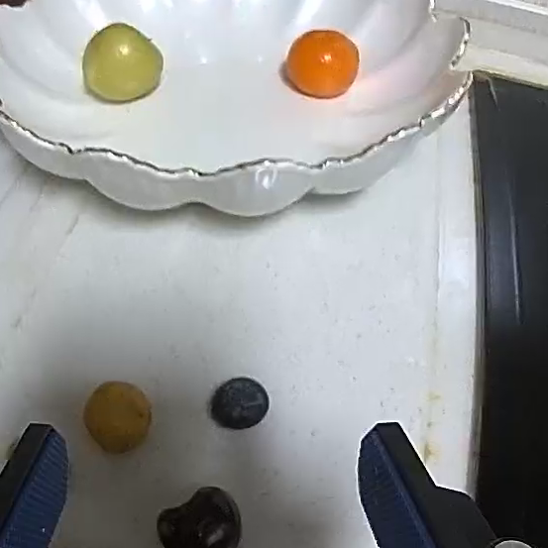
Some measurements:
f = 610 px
[request] A curtain drawn sideways across the camera's view hides the orange round fruit at (x=322, y=59) sooner than the yellow-green round fruit at (x=118, y=59). Was it drawn from the left or right?
[reply] right
[request] If a scanner swept across the photo starting from its right edge, which would it reach first, the orange round fruit at (x=322, y=59) or the yellow-green round fruit at (x=118, y=59)?
[reply] the orange round fruit
